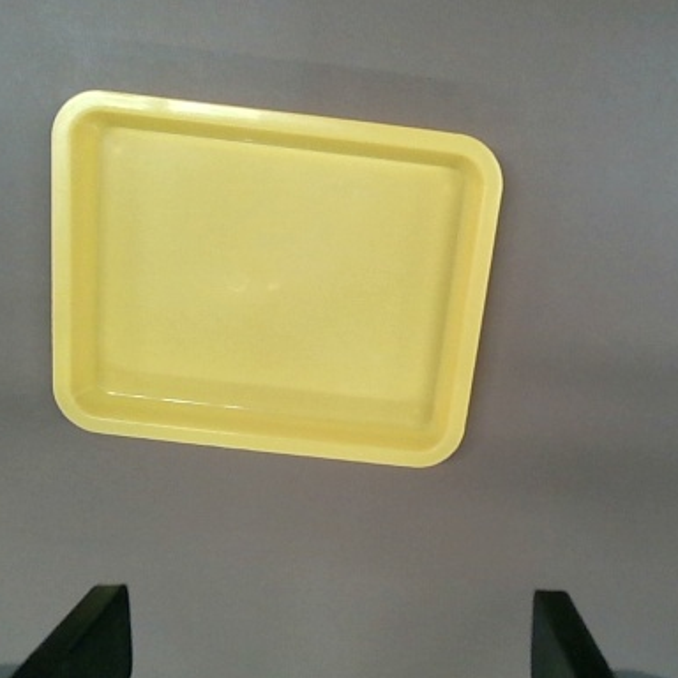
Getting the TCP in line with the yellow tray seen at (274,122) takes 7 cm left and 19 cm up.
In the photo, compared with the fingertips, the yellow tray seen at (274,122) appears higher.
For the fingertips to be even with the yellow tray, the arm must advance 36 cm.
